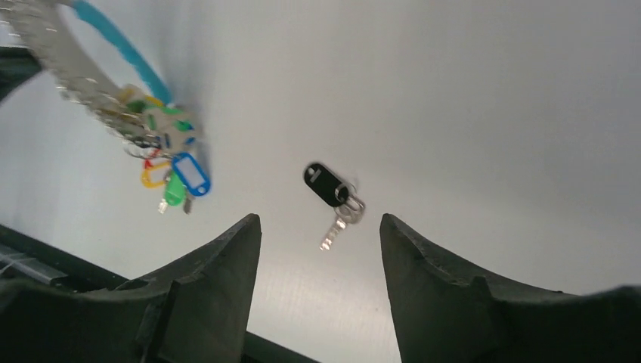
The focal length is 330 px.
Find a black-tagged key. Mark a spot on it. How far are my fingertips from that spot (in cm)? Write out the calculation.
Where the fingertips would meet: at (319, 219), depth ≈ 14.9 cm
Black-tagged key: at (321, 179), depth ≈ 28.1 cm
Ahead = object depth - fingertip depth = 28.1 - 14.9 = 13.2 cm
Right of the fingertips ≈ 0.0 cm
Down from the fingertips ≈ -1.9 cm
Straight-line distance = sqrt(ahead^2 + right^2 + down^2) = sqrt(13.2^2 + 0.0^2 + (-1.9)^2) = 13.3 cm
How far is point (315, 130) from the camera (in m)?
0.288
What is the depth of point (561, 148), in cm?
21.8
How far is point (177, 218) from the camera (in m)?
0.345
